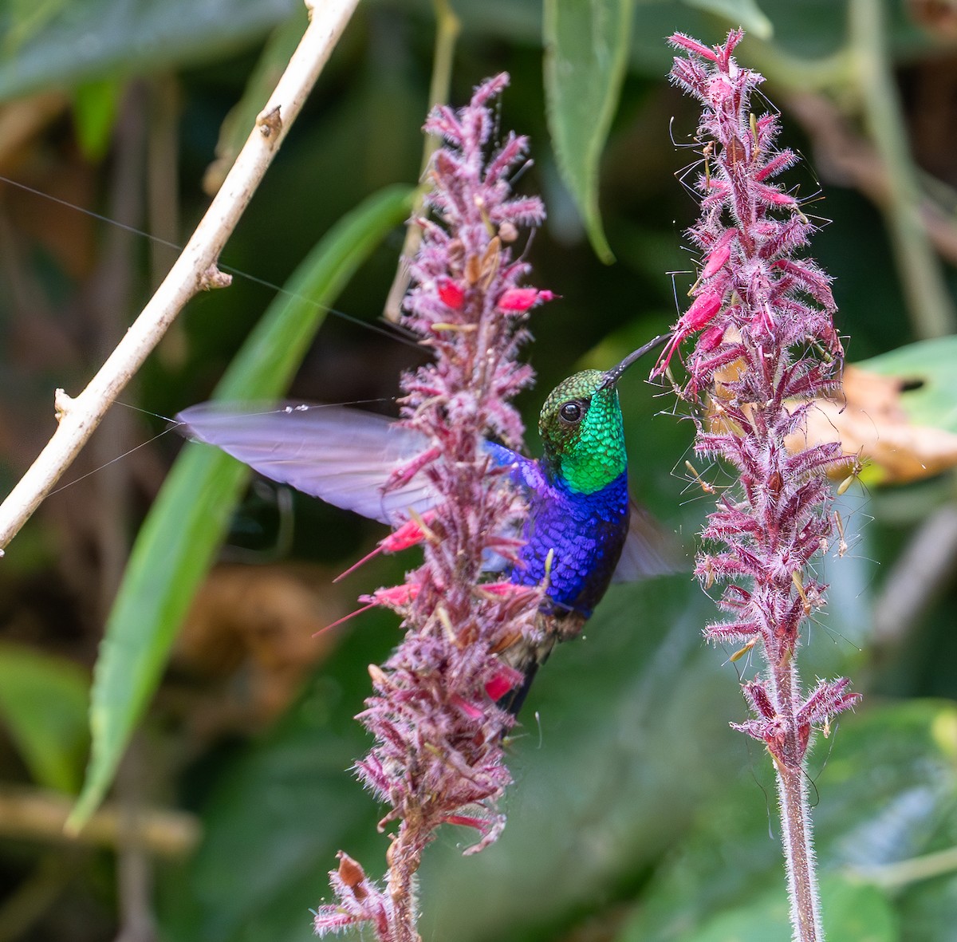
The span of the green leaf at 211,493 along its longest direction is 17 centimeters.
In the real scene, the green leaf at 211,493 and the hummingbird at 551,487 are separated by 12 centimeters, point to point.
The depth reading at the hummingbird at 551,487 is 32 centimeters.
